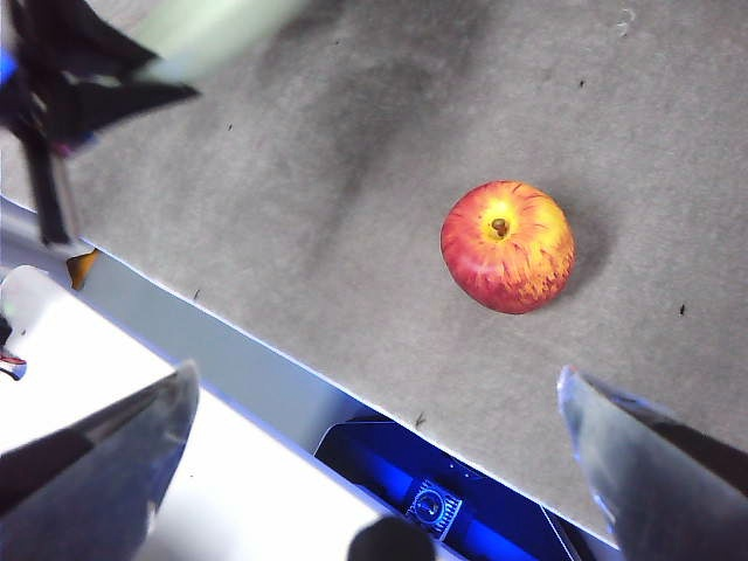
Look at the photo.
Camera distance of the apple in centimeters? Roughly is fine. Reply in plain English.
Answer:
The depth of the apple is 27 cm.
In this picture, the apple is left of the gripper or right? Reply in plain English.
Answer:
In this image, the apple sits on the gripper's right.
